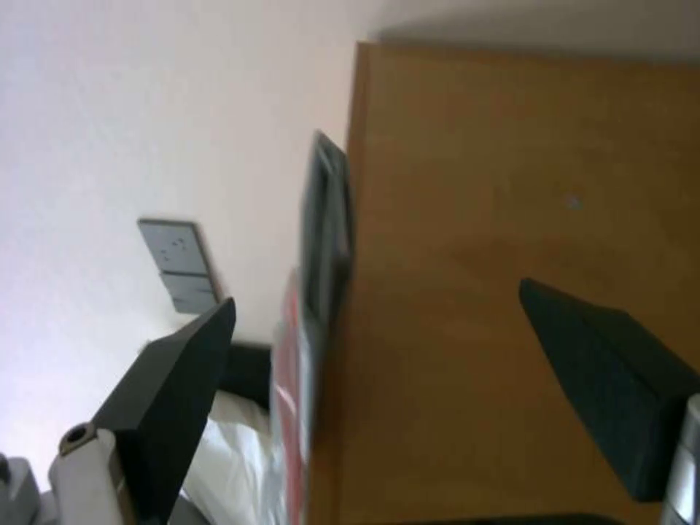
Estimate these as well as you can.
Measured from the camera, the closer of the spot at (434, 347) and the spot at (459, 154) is the spot at (434, 347).
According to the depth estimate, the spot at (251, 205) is 0.486 m from the camera.
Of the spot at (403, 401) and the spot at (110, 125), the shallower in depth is the spot at (403, 401).
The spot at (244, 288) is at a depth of 0.598 m.
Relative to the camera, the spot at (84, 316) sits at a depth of 0.690 m.
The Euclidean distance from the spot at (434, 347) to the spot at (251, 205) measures 0.362 m.
